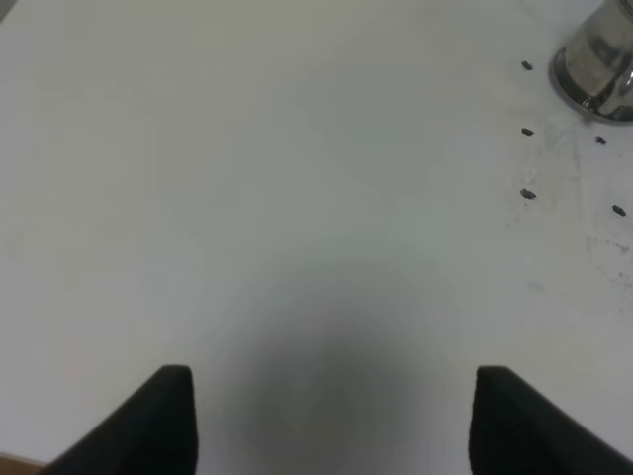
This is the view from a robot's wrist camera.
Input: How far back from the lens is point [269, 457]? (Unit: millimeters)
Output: 327 millimeters
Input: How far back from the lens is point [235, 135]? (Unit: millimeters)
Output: 450 millimeters
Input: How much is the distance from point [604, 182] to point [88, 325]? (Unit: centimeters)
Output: 39.6 centimeters
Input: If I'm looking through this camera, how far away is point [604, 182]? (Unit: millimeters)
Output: 482 millimeters
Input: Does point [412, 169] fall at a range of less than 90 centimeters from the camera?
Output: Yes
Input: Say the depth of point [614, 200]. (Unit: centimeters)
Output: 47.3 centimeters
